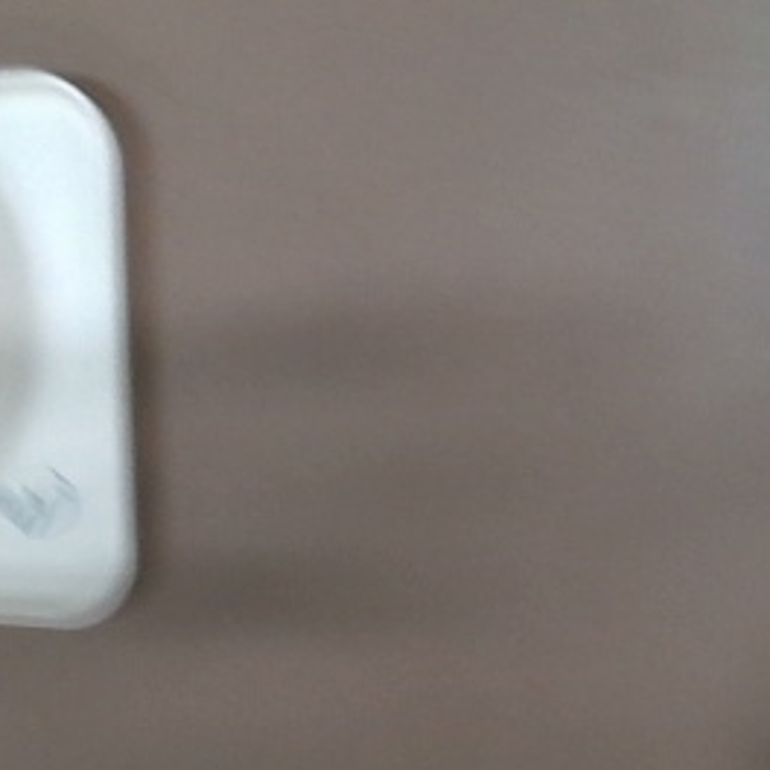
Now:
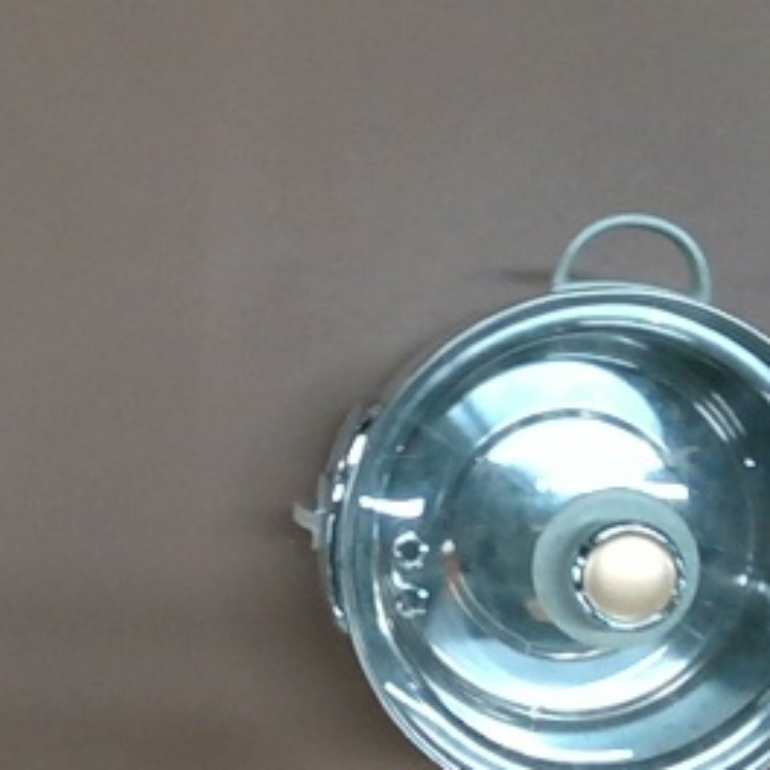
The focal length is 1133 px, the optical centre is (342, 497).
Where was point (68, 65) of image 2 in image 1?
[440, 120]
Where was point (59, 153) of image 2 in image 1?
[442, 255]
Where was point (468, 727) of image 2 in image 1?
out of view
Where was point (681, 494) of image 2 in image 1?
out of view
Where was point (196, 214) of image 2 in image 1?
[663, 320]
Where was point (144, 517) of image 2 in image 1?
[620, 758]
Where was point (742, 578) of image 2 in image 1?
out of view
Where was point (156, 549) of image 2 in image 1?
out of view
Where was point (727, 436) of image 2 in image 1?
out of view
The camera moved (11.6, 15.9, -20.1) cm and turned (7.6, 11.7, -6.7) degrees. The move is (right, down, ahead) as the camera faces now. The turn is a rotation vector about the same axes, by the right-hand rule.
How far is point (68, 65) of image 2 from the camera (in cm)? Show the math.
Match in image 1: (440, 120)
Lens distortion: small
Corrected for the turn = (440, 120) rotated by (-7.6, -11.7, 6.7) degrees = (242, 281)
Shift in y = 281 − 65 = 216 px
Pixels from centre = 281 − 497 = -216 px
Depth = (focal length × move down − pixels from centre × move ahead) ÷ shift = (1133 × 15.9 − (-216) × (-20.1)) ÷ 216 = (18014.7 − 4341.6) ÷ 216 = 13673.1 ÷ 216 = 63.3 cm
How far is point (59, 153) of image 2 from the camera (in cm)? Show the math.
Match in image 1: (442, 255)
Lens distortion: small
Corrected for the turn = (442, 255) rotated by (-7.6, -11.7, 6.7) degrees = (229, 408)
Shift in y = 408 − 153 = 255 px
Pixels from centre = 408 − 497 = -89 px
Depth = (focal length × move down − pixels from centre × move ahead) ÷ shift = (1133 × 15.9 − (-89) × (-20.1)) ÷ 255 = (18014.7 − 1788.9) ÷ 255 = 16225.8 ÷ 255 = 63.6 cm
